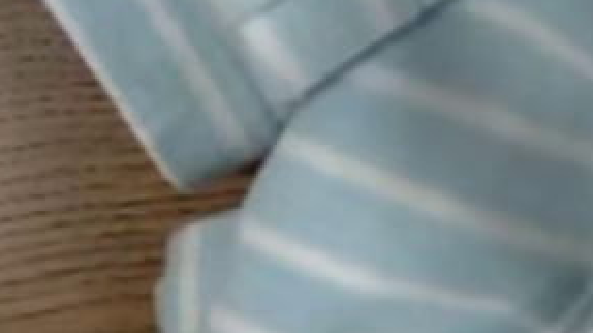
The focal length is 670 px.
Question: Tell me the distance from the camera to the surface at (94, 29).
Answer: roughly 0.111 metres

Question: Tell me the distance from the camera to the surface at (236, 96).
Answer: roughly 0.112 metres

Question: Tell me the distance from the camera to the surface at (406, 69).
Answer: roughly 0.100 metres

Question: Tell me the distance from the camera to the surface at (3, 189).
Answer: roughly 0.119 metres

